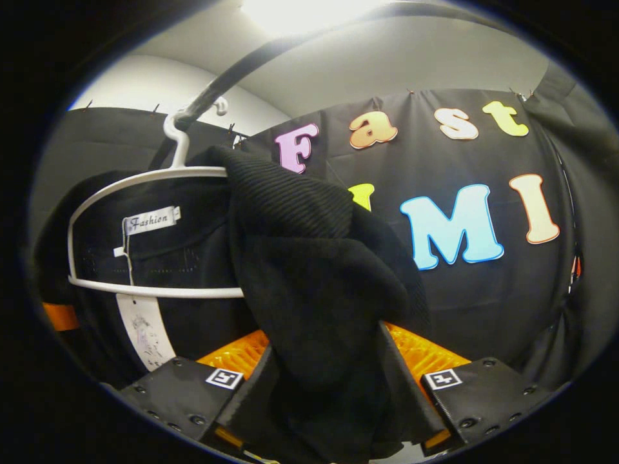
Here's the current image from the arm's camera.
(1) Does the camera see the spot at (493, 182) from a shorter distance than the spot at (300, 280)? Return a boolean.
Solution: false
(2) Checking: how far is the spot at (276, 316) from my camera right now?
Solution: That's 11.0 cm.
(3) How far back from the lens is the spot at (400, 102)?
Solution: The depth is 73.9 cm.
